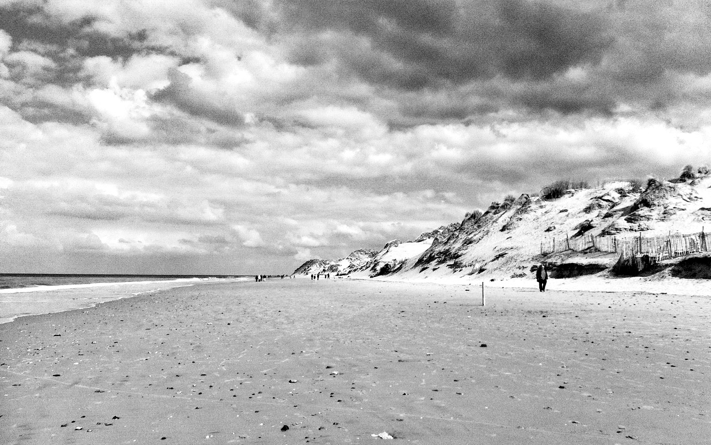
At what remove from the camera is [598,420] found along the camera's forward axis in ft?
20.5

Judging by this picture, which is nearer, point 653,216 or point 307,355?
point 307,355

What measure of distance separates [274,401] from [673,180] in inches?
2456

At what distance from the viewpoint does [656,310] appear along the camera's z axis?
1822 cm

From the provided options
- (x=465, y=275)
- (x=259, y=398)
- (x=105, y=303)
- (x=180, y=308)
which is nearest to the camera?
(x=259, y=398)

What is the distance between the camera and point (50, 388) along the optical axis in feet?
27.7

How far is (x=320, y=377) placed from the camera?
8805 mm

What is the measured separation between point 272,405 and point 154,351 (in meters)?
6.17

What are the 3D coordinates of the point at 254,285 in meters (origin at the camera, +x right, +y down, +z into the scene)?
(-14.89, 9.18, 65.06)

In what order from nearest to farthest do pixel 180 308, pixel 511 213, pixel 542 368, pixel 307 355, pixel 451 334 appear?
pixel 542 368 < pixel 307 355 < pixel 451 334 < pixel 180 308 < pixel 511 213

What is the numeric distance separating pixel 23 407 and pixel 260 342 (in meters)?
6.03

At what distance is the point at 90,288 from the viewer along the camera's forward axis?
53.5m

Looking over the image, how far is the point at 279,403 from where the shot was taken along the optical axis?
7266 mm

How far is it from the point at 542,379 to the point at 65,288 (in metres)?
58.2

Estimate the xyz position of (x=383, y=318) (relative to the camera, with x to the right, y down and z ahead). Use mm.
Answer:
(1146, 3915, 18094)

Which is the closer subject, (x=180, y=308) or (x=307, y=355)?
(x=307, y=355)

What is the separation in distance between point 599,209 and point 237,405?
61.2 meters

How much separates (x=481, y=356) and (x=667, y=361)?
3.82 meters

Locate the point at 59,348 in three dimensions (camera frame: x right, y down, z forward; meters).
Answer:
(-8.30, 3.52, 12.41)

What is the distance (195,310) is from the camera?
74.6 feet

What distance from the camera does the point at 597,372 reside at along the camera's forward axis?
8.73 metres

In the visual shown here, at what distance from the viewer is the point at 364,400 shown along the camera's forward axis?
739cm

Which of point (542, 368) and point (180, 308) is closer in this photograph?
point (542, 368)
